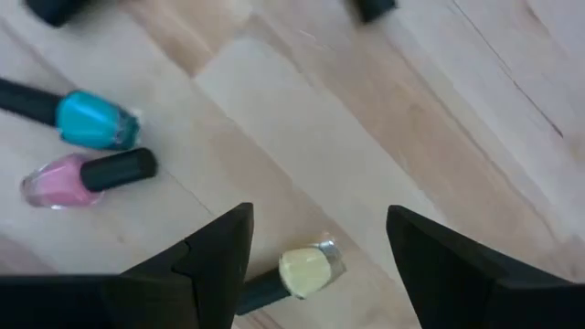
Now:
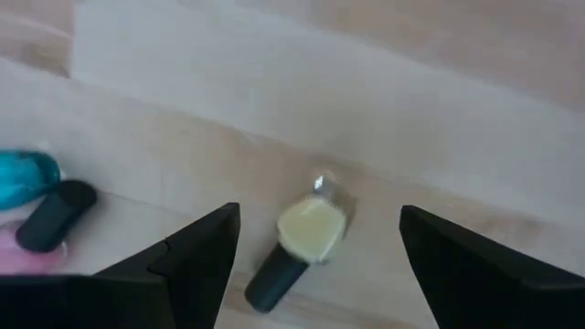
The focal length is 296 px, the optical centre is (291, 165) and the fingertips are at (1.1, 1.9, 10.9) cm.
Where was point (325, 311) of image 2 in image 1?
out of view
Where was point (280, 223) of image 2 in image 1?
[286, 258]
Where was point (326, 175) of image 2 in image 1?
[330, 238]
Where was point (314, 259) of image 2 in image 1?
[296, 293]
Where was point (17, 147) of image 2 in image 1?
[117, 103]
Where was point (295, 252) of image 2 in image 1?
[286, 283]
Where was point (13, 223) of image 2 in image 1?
[80, 156]
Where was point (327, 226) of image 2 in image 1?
[317, 275]
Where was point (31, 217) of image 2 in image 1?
[98, 160]
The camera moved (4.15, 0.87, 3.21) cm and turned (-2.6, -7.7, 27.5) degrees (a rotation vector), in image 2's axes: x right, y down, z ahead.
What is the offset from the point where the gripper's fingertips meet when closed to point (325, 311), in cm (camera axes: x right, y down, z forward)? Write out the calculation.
Match in image 1: out of view, so can't triangulate
Depth by eye ≈ 13.7 cm
Right of the camera = (x - centre x) * depth / focal length = (325 - 291) * 13.7 / 296 = 1.6 cm
Down from the camera = (y - centre y) * depth / focal length = (311 - 165) * 13.7 / 296 = 6.8 cm
From the fingertips = (right, down, depth) - fingertips = (1.6, 6.8, 13.7) - (1.1, 1.9, 10.9) = (0.5, 4.9, 2.8) cm
If I closed now, would that point be between the fingertips? no
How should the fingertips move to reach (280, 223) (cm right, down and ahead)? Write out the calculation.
Match in image 1: (286, 258)
Lens distortion: small
Without the rotation = (286, 258) rotated by (2.6, 7.7, -27.5) degrees = (365, 228)
Parallax in x = 365 - 280 = 85 px
Pixels from centre = 365 - 291 = 74 px
Depth = (focal length * move right - pixels from centre * move ahead) / parallax = (296 * 4.15 - 74 * 3.21) / 85 = (1228.4 - 237.54) / 85 = 990.86 / 85 = 11.7 cm
Right of the camera = (x - centre x) * depth / focal length = (280 - 291) * 11.7 / 296 = -0.4 cm
Down from the camera = (y - centre y) * depth / focal length = (223 - 165) * 11.7 / 296 = 2.3 cm
From the fingertips = (right, down, depth) - fingertips = (-0.4, 2.3, 11.7) - (1.1, 1.9, 10.9) = (-1.5, 0.4, 0.8) cm
If I closed now, would that point be between the fingertips? maybe
